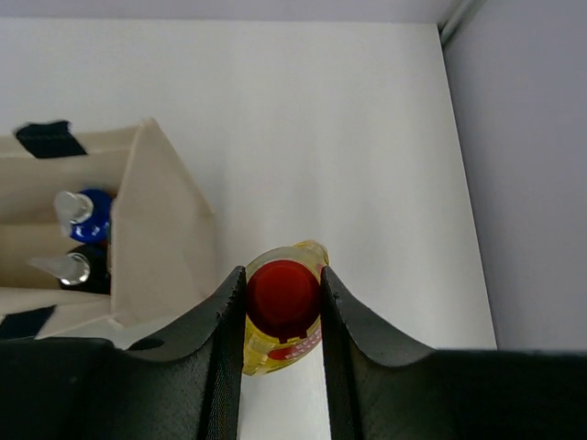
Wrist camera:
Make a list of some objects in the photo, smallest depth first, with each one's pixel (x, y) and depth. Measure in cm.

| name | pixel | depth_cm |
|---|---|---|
| beige storage box | [162, 248] | 31.1 |
| black bottle | [84, 268] | 31.8 |
| blue bottle | [83, 216] | 32.8 |

